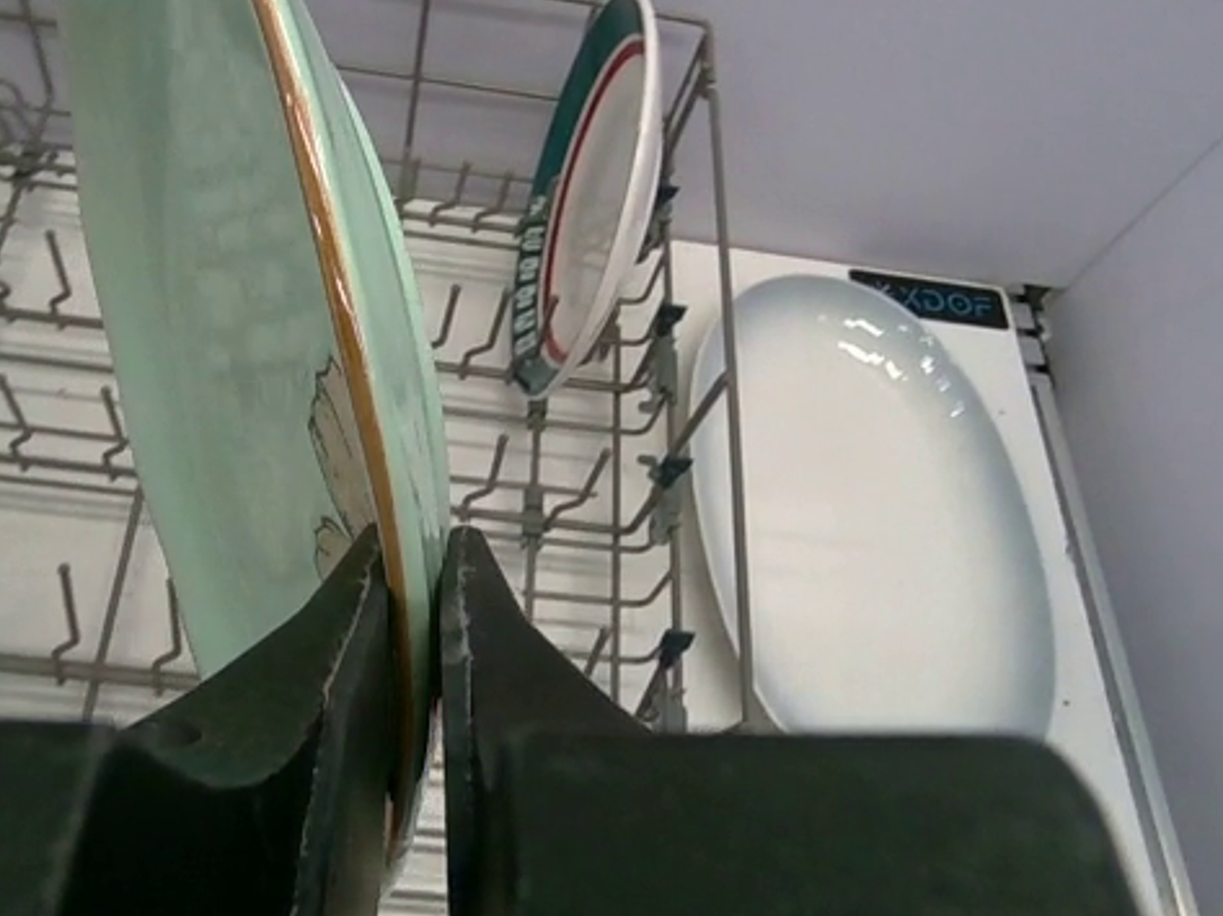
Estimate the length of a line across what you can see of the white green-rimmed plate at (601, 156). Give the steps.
Actual size: about 18.5 cm
Opposite edges: (535, 397), (648, 2)
Size in pixels = sqrt((648 - 535)^2 + (397 - 2)^2) = 411 px
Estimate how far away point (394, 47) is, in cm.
56.4
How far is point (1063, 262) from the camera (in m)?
0.678
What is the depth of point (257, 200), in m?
0.176
